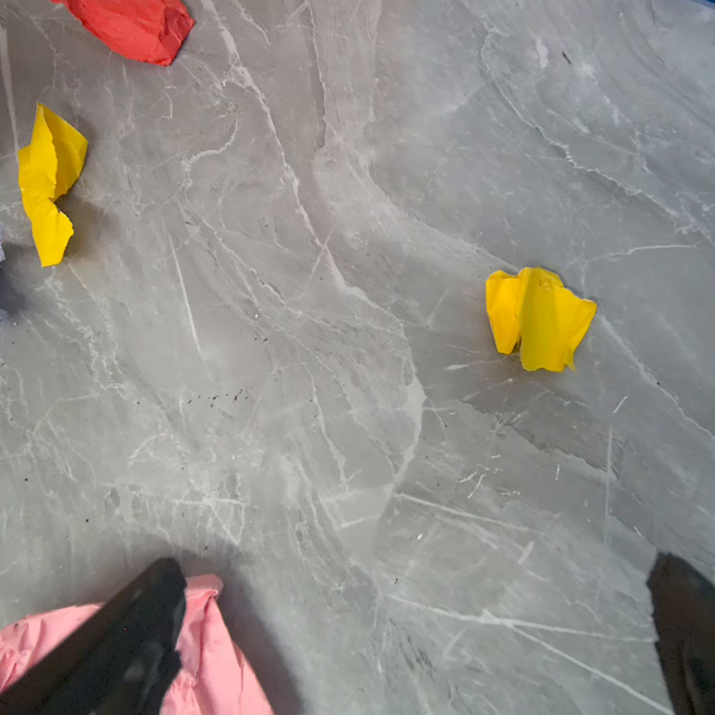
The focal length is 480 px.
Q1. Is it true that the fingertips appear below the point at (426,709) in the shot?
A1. no

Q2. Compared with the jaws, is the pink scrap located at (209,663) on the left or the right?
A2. left

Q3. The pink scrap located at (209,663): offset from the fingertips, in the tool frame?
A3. left by 7.7 cm; down by 10.8 cm; forward by 4.5 cm

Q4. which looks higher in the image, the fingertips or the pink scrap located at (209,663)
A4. the fingertips

